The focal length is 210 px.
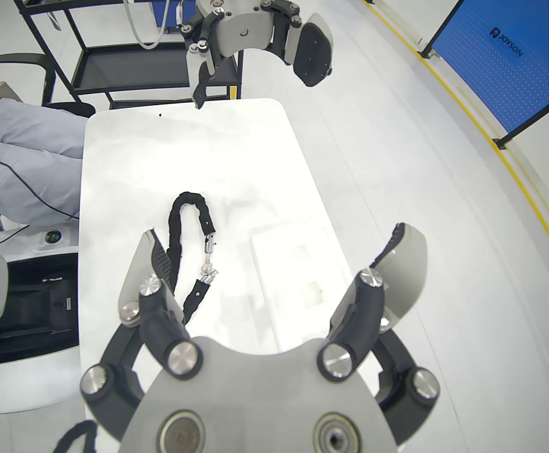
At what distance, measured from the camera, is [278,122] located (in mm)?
659

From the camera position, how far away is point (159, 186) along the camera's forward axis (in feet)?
1.680

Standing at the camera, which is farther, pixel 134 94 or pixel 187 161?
pixel 134 94

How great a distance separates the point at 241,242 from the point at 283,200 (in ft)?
0.522

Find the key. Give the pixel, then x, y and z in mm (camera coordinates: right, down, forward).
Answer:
(208,259), at (-135, 94, 465)

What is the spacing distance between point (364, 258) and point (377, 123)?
1.144 m

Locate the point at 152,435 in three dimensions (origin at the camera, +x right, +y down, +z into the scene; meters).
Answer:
(-0.027, 0.051, 0.043)

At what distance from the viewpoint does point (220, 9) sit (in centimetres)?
17.4

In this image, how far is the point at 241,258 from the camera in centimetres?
47.8

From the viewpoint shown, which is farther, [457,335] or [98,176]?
[457,335]

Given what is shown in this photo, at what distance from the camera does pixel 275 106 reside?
2.245ft

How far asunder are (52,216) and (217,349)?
0.821 m

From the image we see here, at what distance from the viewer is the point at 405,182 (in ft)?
4.632

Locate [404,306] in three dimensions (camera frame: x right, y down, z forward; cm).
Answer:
(5.0, 3.2, 7.2)

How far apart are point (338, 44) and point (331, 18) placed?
56.2cm

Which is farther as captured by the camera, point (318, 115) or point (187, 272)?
point (318, 115)

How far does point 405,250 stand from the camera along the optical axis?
81 millimetres

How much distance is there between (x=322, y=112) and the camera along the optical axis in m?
1.549
